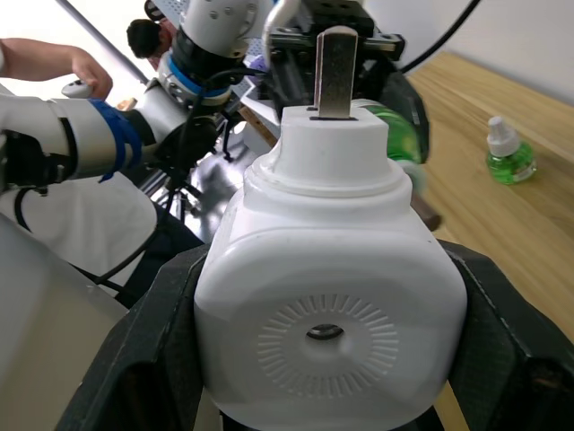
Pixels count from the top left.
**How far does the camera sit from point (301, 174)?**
The camera is 7 centimeters from point (301, 174).

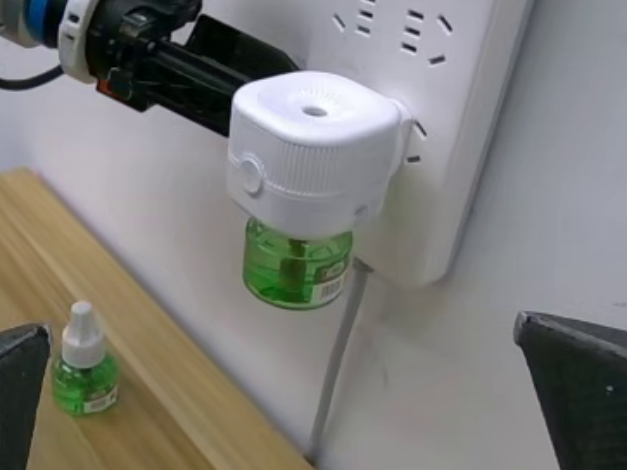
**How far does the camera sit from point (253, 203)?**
The camera is 25 centimeters from point (253, 203).

